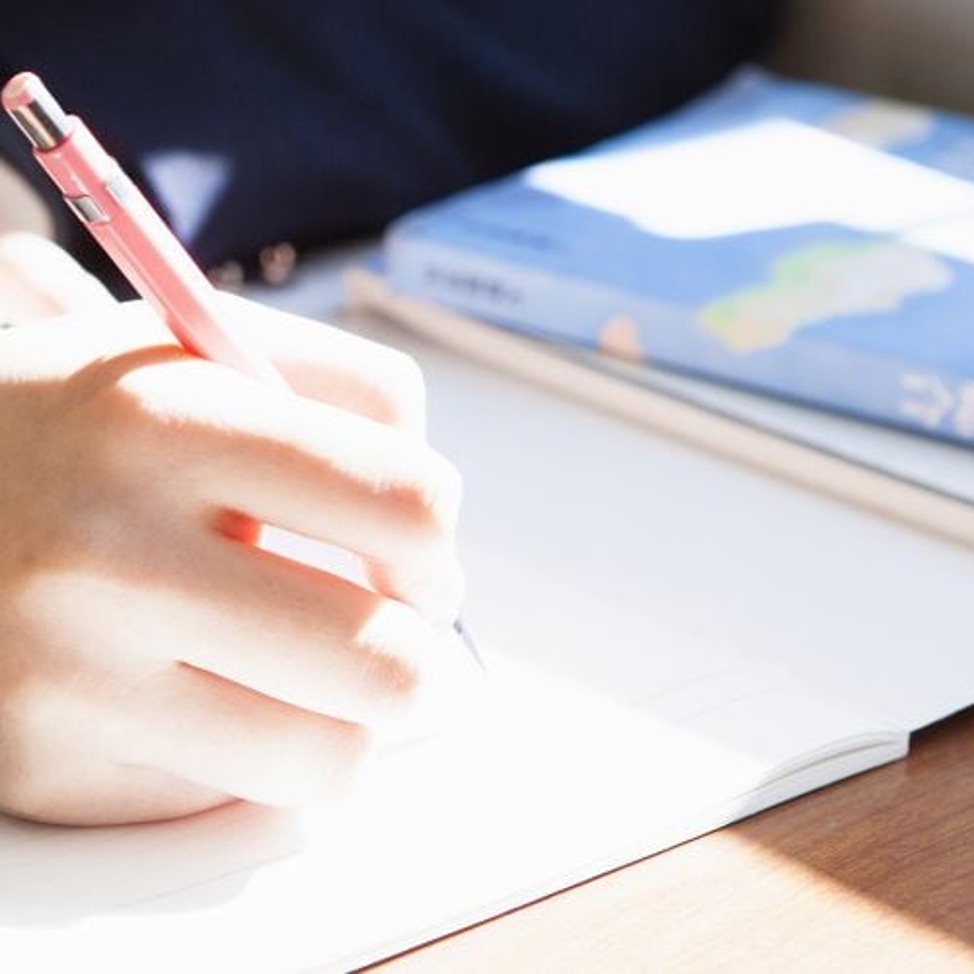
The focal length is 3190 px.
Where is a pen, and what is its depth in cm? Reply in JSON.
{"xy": [137, 236], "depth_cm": 54.8}
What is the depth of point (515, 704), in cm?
60.4
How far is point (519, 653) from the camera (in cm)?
62.5
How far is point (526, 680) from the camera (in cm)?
61.3
